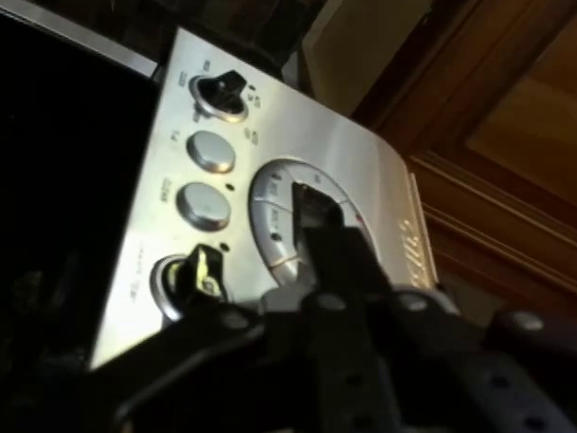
<question>In this picture, how far from the camera is the machine at (330, 137)? Round it. Use a full sentence.</question>
<answer>In this image, the depth of the machine at (330, 137) is roughly 9 inches.</answer>
<question>What distance is the point at (99, 379) from the camera at? Round it. Use a full sentence.</question>
<answer>The range from the camera to the point at (99, 379) is 4 inches.</answer>
<question>Is the point at (357, 239) less than 4 inches from the camera?</question>
<answer>No.</answer>
<question>how much behind the point at (510, 328) is the point at (273, 40)
Round it. Use a full sentence.</question>
<answer>Relative to the camera, the point at (273, 40) is deeper than the point at (510, 328) by 38 inches.</answer>
<question>Say which is nearer to the lens: the point at (200, 188) or the point at (576, 311). Use a full sentence.</question>
<answer>Between the point at (576, 311) and the point at (200, 188), the nearer to the camera turns out to be the point at (200, 188).</answer>
